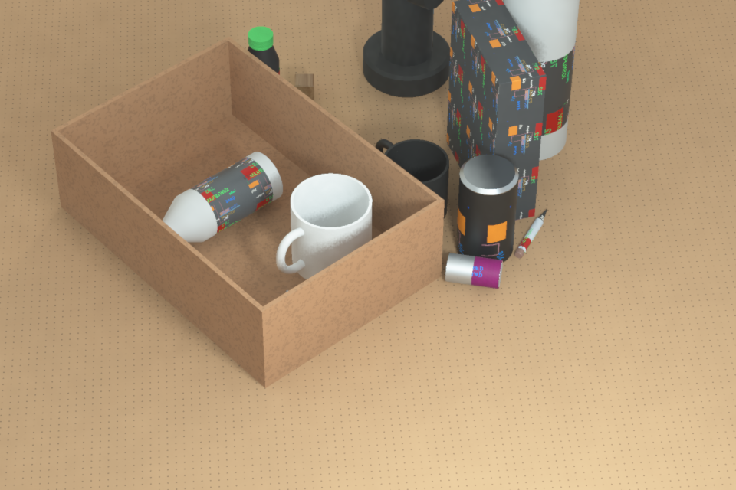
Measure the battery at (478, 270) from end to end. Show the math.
Real span: about 6.1 cm
Edges: (446, 266), (500, 274)
Span in pixels = sqrt((500 - 446)^2 + (274 - 266)^2) = 55 px
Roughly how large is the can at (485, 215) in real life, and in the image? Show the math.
Real span: about 11.8 cm
Edges: (483, 256), (490, 155)
Span in pixels = sqrt((490 - 483)^2 + (256 - 155)^2) = 101 px
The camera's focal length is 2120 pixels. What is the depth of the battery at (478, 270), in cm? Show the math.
Depth = focal length * real span / span in pixels = 2120 * 6.1 / 55 = 235.1 cm
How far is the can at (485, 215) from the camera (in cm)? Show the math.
Depth = focal length * real span / span in pixels = 2120 * 11.8 / 101 = 247.7 cm
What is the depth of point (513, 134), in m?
2.38
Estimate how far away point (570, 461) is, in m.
2.23
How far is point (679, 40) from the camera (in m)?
2.73
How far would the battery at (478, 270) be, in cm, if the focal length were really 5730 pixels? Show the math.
Depth = focal length * real span / span in pixels = 5730 * 6.1 / 55 = 635.5 cm
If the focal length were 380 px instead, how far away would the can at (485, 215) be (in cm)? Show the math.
Depth = focal length * real span / span in pixels = 380 * 11.8 / 101 = 44.4 cm
